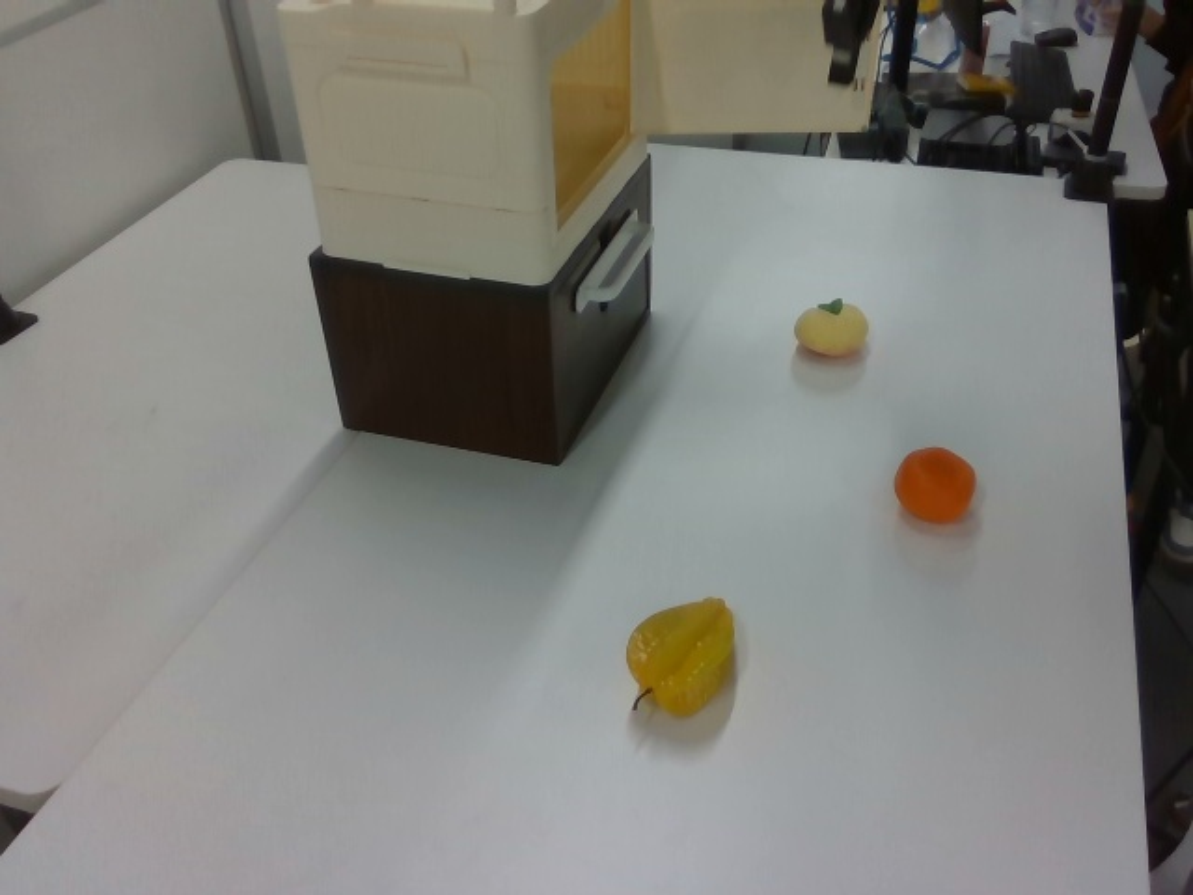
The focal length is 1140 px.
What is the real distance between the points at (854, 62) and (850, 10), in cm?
8.7
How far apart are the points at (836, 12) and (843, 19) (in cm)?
1.0
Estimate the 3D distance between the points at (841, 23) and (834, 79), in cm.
7.9
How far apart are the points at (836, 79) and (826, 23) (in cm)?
7.6
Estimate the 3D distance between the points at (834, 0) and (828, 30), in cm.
3.3
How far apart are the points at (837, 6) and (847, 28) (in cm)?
2.5
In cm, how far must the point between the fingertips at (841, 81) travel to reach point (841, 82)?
0.7
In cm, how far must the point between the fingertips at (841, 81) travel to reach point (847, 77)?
1.2
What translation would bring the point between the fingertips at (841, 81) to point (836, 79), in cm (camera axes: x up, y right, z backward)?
-0.2, -0.8, 1.1
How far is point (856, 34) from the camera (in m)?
1.04
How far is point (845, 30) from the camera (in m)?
1.01
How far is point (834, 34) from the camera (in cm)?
103.8
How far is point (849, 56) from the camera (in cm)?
106.0
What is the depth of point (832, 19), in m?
1.00
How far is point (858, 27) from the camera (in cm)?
103.7
